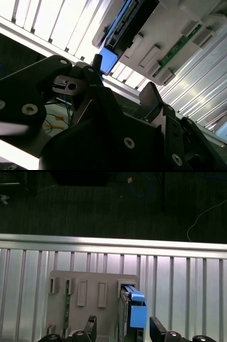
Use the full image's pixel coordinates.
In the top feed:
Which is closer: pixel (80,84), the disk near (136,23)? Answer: pixel (80,84)
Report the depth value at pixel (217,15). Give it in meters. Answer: 0.253
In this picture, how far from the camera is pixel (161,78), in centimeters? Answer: 33.7
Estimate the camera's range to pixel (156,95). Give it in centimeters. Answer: 13.3
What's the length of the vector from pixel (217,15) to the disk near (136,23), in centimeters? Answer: 20.6
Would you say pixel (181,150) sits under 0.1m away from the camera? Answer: yes
